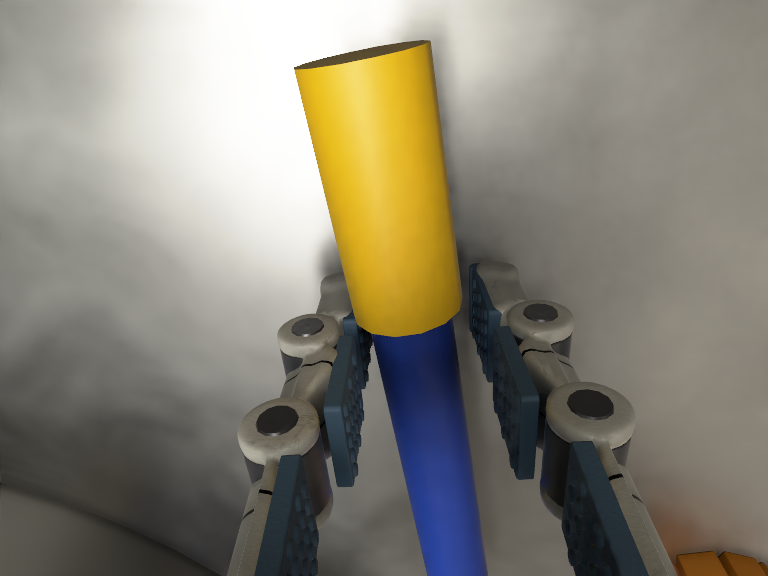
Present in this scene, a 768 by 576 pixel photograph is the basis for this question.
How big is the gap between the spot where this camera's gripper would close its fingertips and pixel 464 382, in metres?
0.041

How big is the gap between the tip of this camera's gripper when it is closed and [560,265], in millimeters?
46

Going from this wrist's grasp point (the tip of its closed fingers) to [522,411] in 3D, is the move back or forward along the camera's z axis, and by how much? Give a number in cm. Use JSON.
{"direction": "back", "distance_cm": 4.1}

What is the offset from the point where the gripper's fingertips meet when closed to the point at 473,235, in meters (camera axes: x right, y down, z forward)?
(0.015, -0.027, 0.007)

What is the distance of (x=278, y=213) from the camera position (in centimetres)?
14.4

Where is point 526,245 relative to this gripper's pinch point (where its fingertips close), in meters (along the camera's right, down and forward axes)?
(0.030, -0.024, 0.008)

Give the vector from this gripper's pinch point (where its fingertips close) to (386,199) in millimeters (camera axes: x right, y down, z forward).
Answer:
(-10, -29, -42)

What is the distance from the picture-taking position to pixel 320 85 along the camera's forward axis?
0.089m

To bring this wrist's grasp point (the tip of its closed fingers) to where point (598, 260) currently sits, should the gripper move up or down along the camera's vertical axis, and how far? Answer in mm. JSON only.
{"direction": "up", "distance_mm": 20}

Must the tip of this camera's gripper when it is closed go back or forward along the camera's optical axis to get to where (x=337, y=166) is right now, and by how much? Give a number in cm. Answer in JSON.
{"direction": "back", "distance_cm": 4.3}

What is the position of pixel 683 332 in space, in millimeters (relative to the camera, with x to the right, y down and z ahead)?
(92, 14, 159)

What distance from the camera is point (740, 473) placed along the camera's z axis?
0.616 ft

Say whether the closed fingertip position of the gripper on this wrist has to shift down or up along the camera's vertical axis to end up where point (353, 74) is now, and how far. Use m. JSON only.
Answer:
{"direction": "up", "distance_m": 0.048}

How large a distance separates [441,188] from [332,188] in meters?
0.021

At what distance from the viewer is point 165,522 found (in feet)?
0.689

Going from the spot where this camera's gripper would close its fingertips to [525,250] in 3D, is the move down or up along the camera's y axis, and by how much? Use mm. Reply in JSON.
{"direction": "up", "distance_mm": 23}

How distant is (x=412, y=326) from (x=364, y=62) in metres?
0.053

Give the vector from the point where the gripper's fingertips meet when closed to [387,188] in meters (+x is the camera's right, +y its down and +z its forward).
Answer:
(-0.010, -0.030, -0.043)

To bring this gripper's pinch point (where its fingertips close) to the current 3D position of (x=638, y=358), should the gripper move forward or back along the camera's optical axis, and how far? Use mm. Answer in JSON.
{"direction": "forward", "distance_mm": 25}

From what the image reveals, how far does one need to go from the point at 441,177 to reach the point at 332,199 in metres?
0.022
